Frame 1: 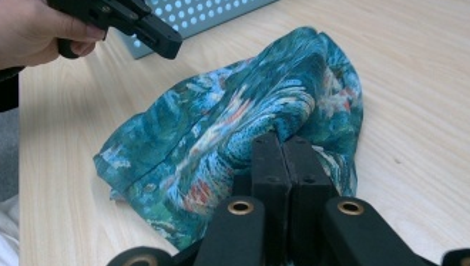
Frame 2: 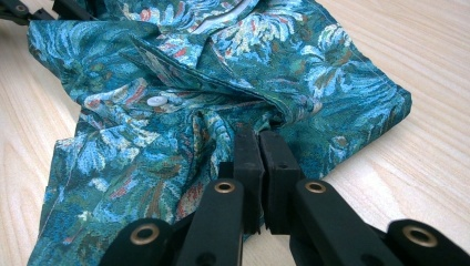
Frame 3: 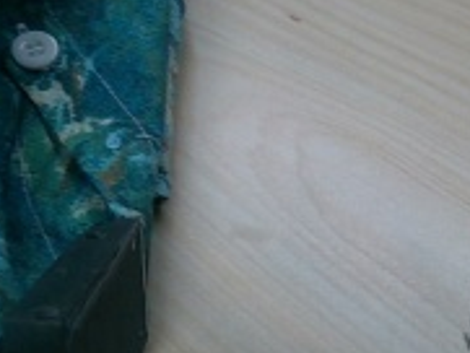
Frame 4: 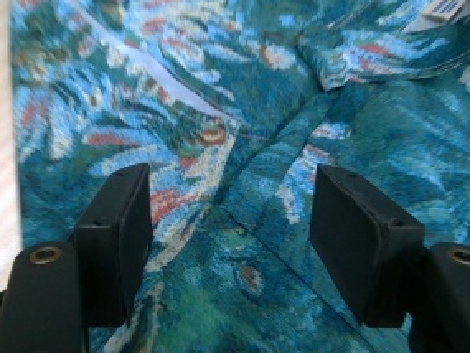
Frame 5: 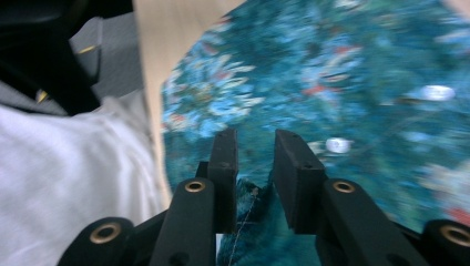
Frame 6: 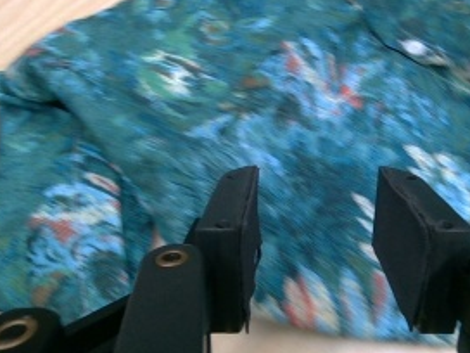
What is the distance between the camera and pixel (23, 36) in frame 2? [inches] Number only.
10.2
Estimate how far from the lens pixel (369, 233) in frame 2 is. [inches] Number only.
2.0
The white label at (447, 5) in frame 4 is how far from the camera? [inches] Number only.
8.5
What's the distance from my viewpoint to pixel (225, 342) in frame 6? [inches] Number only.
6.5
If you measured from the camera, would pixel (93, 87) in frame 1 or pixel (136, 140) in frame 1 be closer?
pixel (136, 140) in frame 1
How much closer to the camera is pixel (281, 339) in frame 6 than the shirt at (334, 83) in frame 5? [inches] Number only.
1.8
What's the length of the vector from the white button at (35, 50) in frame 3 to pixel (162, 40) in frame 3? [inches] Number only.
1.4
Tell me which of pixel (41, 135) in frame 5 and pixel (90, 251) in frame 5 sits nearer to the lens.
pixel (90, 251) in frame 5
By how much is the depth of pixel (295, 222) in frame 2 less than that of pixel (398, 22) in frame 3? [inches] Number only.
5.1
